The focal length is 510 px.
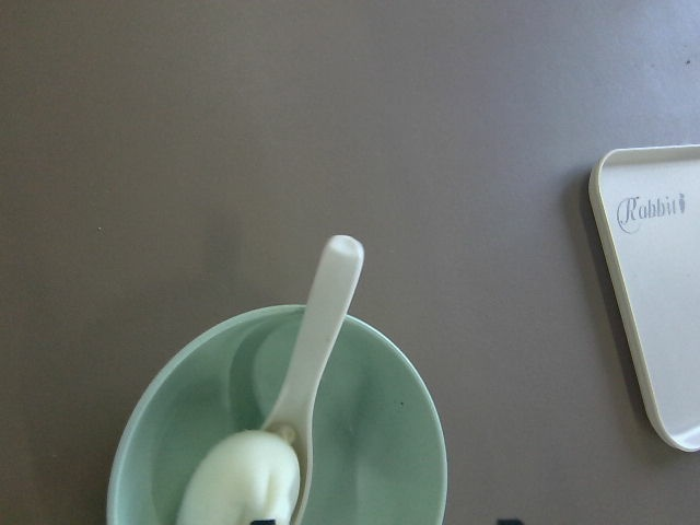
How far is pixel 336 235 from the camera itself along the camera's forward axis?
10.84 inches

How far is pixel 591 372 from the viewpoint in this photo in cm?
34.2

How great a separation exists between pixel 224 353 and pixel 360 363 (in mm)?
64

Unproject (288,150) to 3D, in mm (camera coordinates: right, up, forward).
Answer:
(-35, 64, 282)

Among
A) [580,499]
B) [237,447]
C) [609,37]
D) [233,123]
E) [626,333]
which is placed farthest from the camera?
[609,37]

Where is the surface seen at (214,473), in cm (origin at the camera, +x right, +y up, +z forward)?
(-5.2, -7.9, 19.4)

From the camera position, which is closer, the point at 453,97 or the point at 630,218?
the point at 453,97

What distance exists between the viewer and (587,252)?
36.3 cm

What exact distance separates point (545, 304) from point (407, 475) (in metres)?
0.161

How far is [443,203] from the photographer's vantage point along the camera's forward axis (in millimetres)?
319

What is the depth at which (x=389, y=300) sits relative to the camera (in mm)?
290

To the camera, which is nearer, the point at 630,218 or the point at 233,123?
the point at 233,123

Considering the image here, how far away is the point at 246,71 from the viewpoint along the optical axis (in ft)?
0.920

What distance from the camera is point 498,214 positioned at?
13.19 inches

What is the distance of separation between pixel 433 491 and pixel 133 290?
163 millimetres

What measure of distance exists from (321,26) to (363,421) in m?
0.229

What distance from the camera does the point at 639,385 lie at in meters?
0.358

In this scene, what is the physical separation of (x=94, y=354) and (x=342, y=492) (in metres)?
0.134

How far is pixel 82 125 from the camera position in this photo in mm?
241

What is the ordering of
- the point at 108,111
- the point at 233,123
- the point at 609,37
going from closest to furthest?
the point at 108,111, the point at 233,123, the point at 609,37

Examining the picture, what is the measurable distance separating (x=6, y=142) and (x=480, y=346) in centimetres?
26.8

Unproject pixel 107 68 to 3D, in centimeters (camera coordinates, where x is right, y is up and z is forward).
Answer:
(-12.0, 9.7, 25.0)

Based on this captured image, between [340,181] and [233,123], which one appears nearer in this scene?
[233,123]
